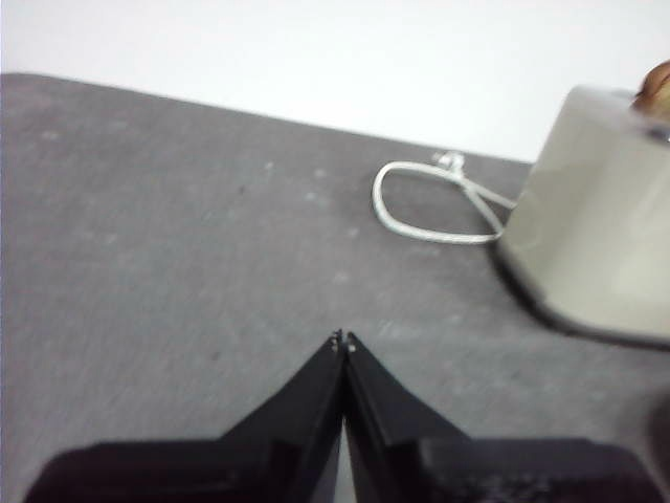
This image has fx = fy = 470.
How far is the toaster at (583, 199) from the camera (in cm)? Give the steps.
Actual span ≈ 21.0 cm
Opposite edges: (583, 86), (583, 334)
Span in the image = 334 - 86 = 248 px
Depth = focal length · actual span / span in the image = 470 · 21.0 / 248 = 39.8 cm
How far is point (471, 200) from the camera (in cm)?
63.7
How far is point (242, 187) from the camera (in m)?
0.523
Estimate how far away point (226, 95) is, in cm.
73.1
